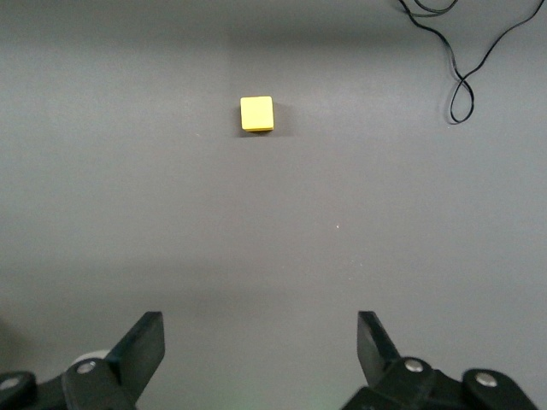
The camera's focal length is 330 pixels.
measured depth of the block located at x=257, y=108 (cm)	53.3
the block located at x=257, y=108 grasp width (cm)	5.1
